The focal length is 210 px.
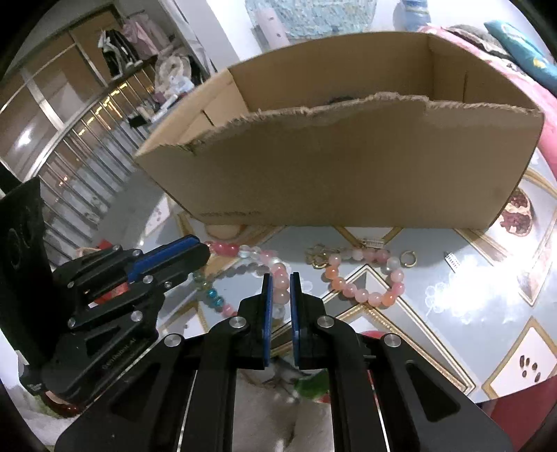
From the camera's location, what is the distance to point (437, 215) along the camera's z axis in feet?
0.40

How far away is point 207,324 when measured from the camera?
16.3 cm

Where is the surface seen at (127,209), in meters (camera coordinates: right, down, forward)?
(-1.382, -0.172, 1.515)

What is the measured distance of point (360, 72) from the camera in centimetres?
18.5

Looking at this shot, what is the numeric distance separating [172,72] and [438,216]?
217.8cm

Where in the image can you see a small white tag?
(452,259)

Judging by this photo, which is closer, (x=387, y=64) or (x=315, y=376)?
(x=315, y=376)

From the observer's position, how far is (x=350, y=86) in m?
0.21

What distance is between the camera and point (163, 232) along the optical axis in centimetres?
25.4

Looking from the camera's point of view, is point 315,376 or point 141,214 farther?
point 141,214

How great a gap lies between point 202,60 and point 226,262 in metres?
2.07

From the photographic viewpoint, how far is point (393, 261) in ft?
0.45

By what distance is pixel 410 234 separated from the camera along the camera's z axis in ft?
0.47

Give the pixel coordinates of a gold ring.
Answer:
[408, 259]

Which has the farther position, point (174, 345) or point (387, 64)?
point (387, 64)

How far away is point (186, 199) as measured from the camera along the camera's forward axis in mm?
173

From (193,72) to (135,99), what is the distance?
91.6 centimetres

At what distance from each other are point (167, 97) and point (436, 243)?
1.93m

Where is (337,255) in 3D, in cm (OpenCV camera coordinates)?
(3.9, 2.0, 15.5)

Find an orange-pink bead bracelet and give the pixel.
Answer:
[362, 292]
